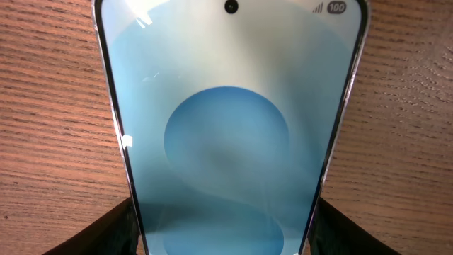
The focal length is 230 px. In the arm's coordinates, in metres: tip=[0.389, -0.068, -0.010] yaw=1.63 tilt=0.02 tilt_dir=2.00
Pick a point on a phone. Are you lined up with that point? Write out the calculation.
Phone: pixel (230, 70)
Spot straight below the gripper: (224, 209)
Offset right in the image ≈ 0.001 m
Offset up in the image ≈ 0.059 m
Image right, in the arm's axes = (cos(yaw), sin(yaw)) = (cos(1.63), sin(1.63)) = (-0.059, 0.998)
Image up, in the arm's axes = (-sin(yaw), cos(yaw)) = (-0.998, -0.059)
Move = offset right × image right + offset up × image up = 0.001 × (-0.059, 0.998) + 0.059 × (-0.998, -0.059) = (-0.059, -0.002) m
Goal = tip + move = (0.389, -0.068) + (-0.059, -0.002) = (0.330, -0.070) m
Length of the move = √((-0.059)² + (-0.002)²) = 0.059 m
Lined up (within 0.02 m)? 0.059 ≥ 0.02, so no
